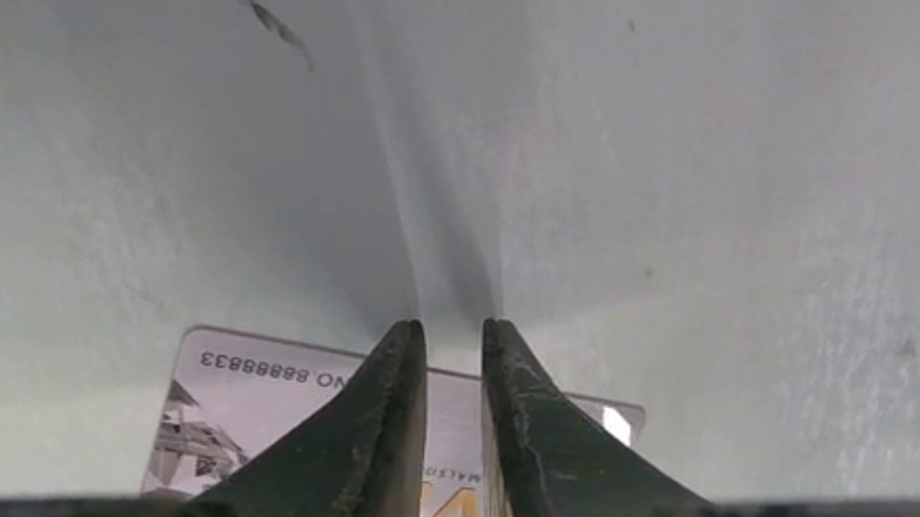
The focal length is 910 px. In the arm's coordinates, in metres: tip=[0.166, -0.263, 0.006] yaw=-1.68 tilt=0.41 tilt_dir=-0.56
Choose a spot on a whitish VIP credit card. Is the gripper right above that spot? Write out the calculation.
Whitish VIP credit card: at (253, 385)
Spot straight below the gripper: (445, 327)
Error right in the image ≈ -0.033 m
Error up in the image ≈ -0.009 m
Image right, in the arm's axes = (cos(yaw), sin(yaw)) = (cos(-1.68), sin(-1.68)) = (-0.109, -0.994)
Image up, in the arm's axes = (-sin(yaw), cos(yaw)) = (0.994, -0.109)
Move = error right · image right + error up · image up = -0.033 · (-0.109, -0.994) + (-0.009) · (0.994, -0.109) = (-0.005, 0.034) m
Target = tip + move = (0.166, -0.263) + (-0.005, 0.034) = (0.161, -0.229) m
Length of the move = √((-0.005)² + 0.034²) = 0.034 m
Lined up (within 0.02 m)? 0.034 ≥ 0.02, so no
